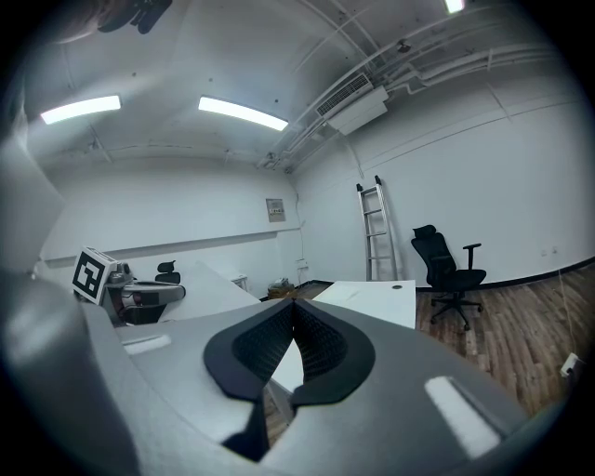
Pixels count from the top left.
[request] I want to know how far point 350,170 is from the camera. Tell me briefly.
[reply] Roughly 224 cm from the viewpoint.
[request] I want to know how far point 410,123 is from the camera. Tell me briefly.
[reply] Roughly 135 cm from the viewpoint.
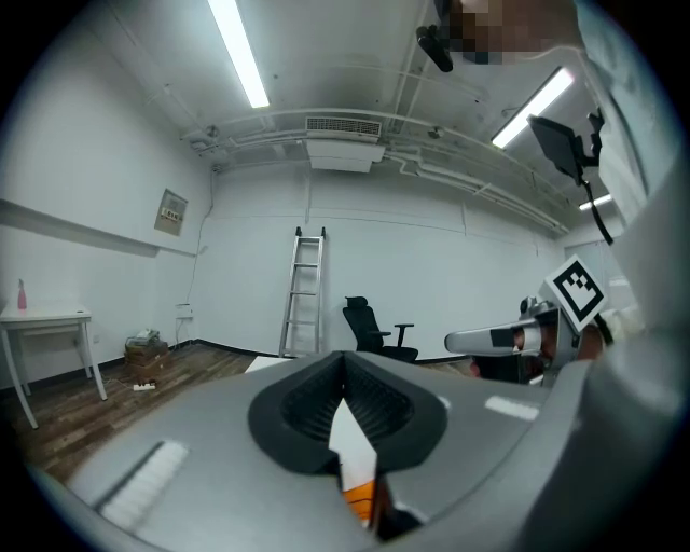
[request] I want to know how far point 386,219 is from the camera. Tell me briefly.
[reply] Roughly 214 cm from the viewpoint.
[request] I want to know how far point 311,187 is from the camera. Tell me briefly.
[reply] Roughly 214 cm from the viewpoint.
